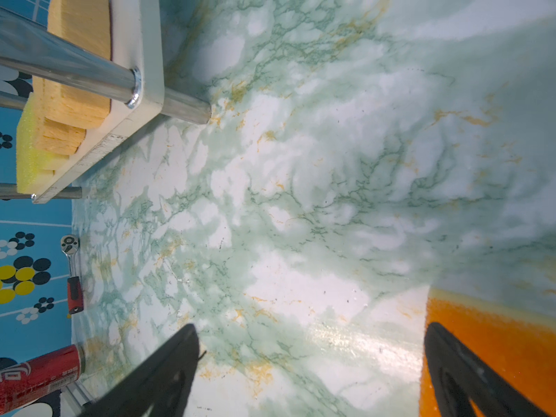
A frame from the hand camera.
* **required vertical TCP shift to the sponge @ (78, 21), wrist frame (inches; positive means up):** 5.0
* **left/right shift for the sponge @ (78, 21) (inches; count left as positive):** 7.8
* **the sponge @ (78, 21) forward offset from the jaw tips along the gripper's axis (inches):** 7.3
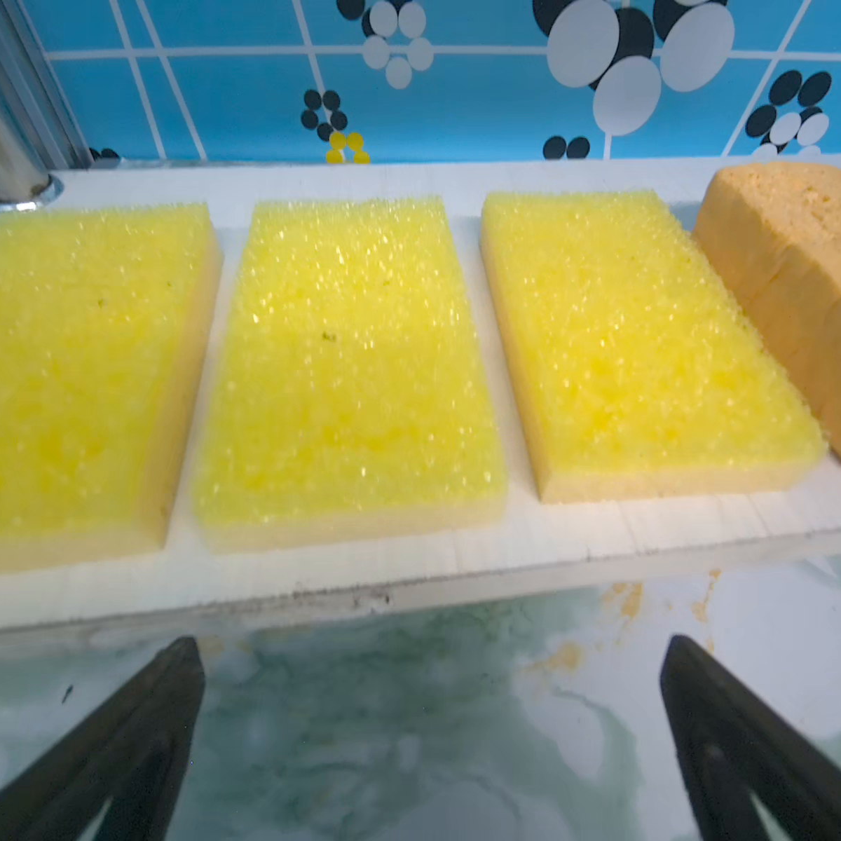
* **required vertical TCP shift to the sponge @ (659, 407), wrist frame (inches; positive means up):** 1.2
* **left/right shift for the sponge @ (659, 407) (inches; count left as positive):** -2.3
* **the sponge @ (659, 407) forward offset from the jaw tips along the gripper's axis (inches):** 1.6
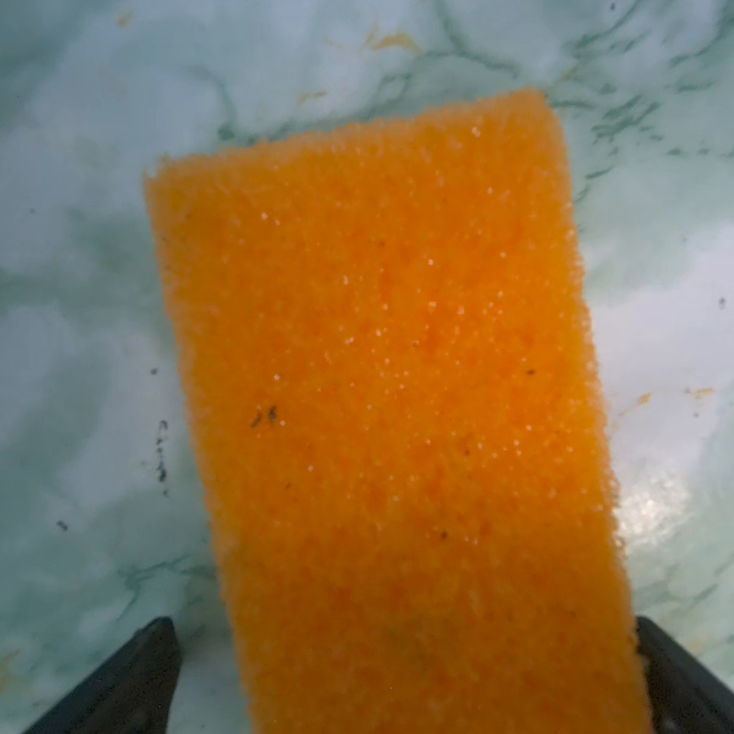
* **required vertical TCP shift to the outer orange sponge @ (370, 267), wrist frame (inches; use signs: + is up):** 2.7
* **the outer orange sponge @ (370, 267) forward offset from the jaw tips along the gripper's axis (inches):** 0.5
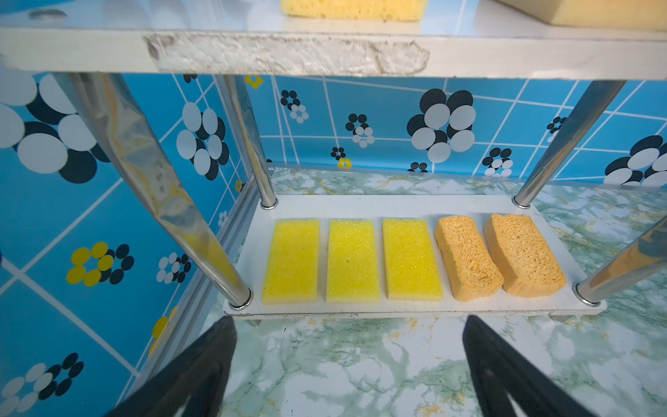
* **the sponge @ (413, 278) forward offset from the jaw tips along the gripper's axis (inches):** 6.4
